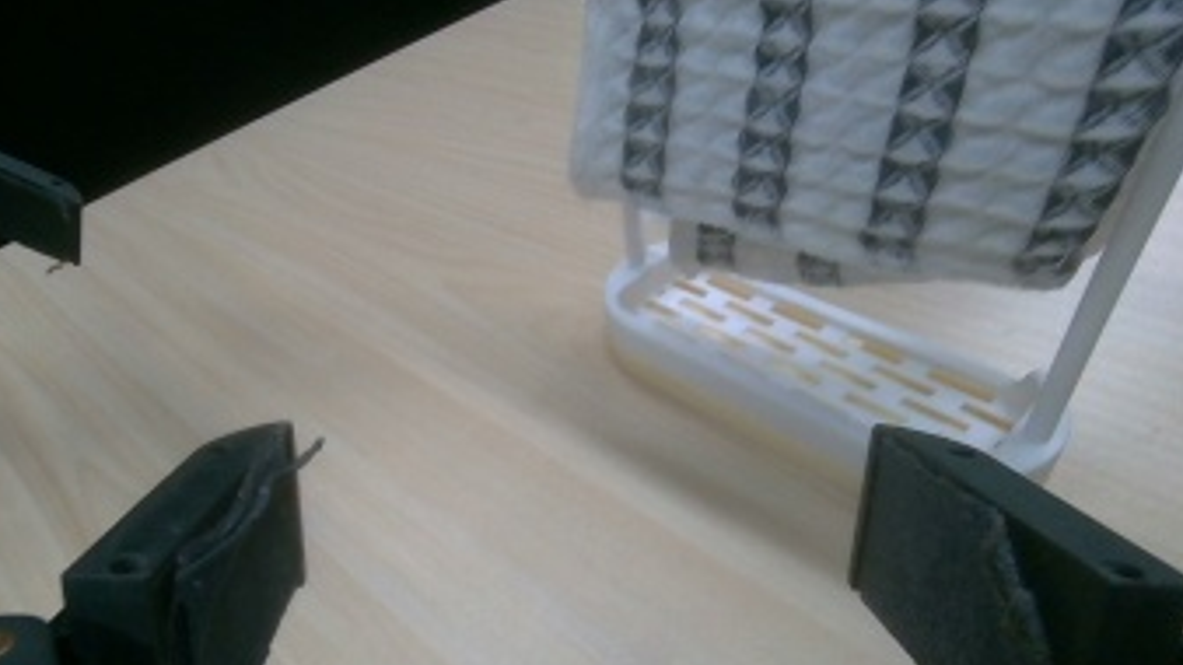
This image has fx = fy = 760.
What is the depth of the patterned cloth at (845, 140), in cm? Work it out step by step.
Actual span ≈ 13.5 cm
Edges: (575, 140), (1142, 140)
Span in pixels = 1142 − 575 = 567 px
Distance from the camera = focal length × actual span ÷ span in pixels = 760 × 13.5 ÷ 567 = 18.1 cm
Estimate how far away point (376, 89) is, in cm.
55.4
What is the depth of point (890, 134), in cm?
17.8
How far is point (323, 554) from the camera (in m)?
0.267
